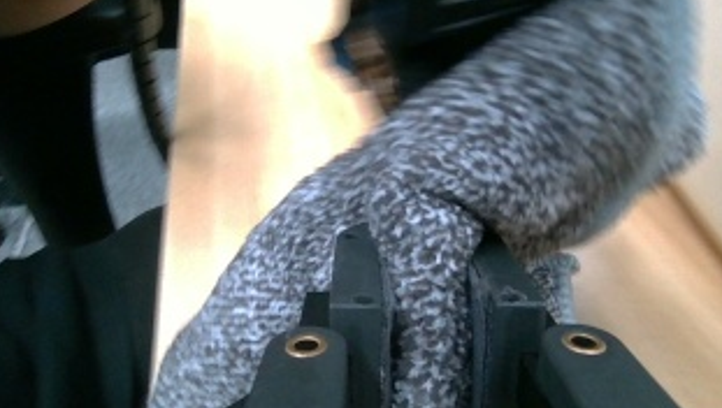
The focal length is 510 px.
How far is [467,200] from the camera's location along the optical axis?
8.1cm

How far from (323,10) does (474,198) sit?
33.7 cm

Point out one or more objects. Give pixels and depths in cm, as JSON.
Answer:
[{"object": "cloth", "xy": [484, 181], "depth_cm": 8.1}]

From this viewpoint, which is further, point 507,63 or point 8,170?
point 8,170

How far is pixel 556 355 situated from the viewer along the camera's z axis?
64mm

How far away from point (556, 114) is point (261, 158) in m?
0.19

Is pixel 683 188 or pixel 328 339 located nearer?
pixel 328 339

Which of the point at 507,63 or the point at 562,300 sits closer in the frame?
the point at 507,63

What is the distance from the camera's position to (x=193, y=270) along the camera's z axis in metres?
0.21

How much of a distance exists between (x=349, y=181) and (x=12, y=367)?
0.674 ft

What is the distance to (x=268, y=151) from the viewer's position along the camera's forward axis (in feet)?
0.87

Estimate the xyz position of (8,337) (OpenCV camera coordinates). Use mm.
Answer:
(-160, 61, 227)

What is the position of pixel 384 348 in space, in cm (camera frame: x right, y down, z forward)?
(0.3, 2.1, 7.2)

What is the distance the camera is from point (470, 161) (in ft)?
0.27

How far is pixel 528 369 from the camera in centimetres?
7.0

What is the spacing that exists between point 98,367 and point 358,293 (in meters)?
0.21

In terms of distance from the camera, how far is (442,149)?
83mm

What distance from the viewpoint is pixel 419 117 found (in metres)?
0.09
